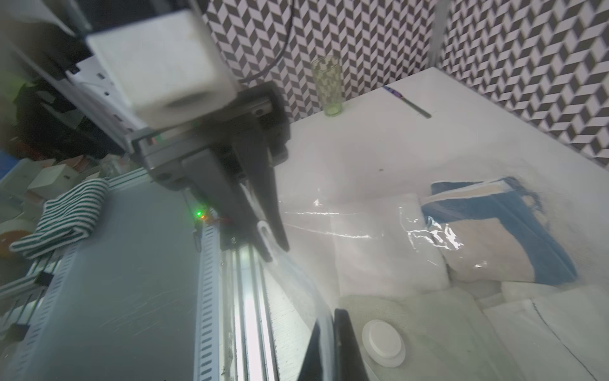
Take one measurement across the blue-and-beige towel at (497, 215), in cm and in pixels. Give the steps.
Real size: about 17.7 cm
Endpoints: (495, 180), (502, 280)
Size in pixels = sqrt((502 - 495)^2 + (280 - 180)^2) = 100 px
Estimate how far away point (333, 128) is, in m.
0.63
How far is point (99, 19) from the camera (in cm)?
5.7
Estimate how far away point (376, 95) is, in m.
0.70
